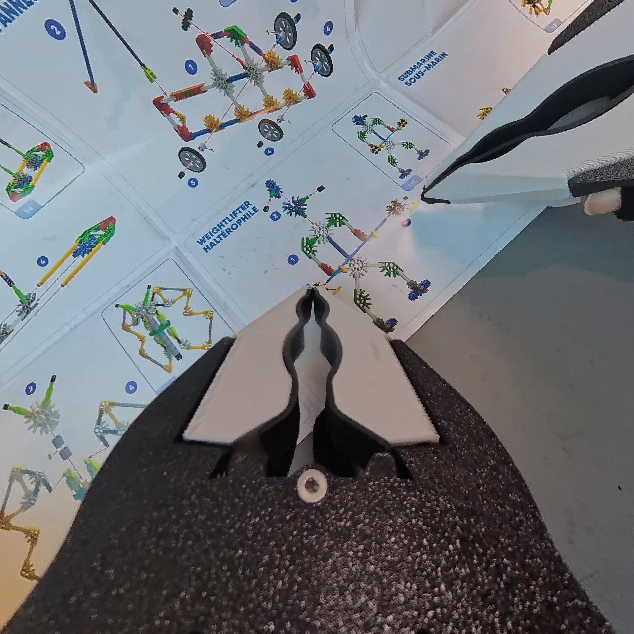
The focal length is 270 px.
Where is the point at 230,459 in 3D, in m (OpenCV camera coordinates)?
(-0.020, 0.033, 0.061)

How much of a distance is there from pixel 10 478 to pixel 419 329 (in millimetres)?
241

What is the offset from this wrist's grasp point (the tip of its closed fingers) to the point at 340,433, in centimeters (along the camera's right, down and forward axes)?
(0.6, 4.6, -8.1)

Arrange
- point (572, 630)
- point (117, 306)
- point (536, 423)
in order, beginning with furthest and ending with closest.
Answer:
point (117, 306) > point (536, 423) > point (572, 630)

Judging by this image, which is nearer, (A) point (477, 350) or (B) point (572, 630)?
(B) point (572, 630)

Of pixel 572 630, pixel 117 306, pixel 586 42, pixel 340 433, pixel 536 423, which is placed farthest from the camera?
pixel 117 306

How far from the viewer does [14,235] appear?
0.165m

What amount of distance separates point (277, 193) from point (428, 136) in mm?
110

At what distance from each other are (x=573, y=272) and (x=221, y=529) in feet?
0.678

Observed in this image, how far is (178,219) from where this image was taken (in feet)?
0.579

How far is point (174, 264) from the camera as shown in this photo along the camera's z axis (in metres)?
0.170

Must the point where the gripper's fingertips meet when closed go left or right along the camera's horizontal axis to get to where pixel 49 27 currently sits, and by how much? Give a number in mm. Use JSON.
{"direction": "left", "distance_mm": 119}

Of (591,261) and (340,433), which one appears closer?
(340,433)

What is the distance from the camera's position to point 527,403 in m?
0.140

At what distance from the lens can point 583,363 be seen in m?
0.143

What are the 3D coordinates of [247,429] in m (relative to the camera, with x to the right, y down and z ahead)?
(-0.017, 0.028, 0.066)

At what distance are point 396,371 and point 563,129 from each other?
115mm

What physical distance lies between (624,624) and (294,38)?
0.348 metres

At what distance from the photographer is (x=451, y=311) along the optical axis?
0.154m

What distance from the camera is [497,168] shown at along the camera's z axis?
118 millimetres

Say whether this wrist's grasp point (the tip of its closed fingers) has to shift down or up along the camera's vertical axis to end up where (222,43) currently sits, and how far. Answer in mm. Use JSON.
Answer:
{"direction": "up", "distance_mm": 142}

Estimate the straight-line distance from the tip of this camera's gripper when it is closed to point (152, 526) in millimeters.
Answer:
121

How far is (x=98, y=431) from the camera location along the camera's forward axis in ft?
0.489

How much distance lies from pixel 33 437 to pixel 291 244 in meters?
0.184

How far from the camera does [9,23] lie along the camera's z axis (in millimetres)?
113

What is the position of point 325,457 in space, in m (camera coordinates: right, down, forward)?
(0.004, 0.074, 0.141)

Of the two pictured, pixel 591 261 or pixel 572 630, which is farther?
pixel 591 261
